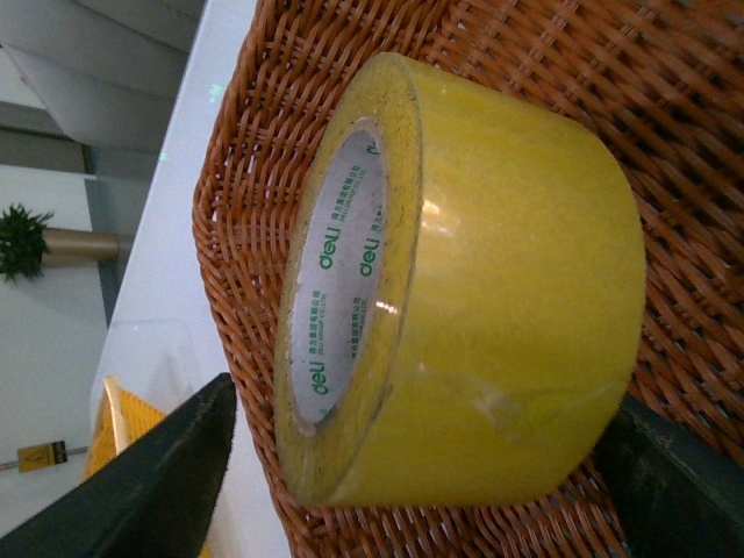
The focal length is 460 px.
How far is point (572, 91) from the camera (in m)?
0.14
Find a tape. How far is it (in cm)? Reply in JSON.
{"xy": [488, 291], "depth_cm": 7.0}
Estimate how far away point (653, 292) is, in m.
0.12
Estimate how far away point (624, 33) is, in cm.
12.8
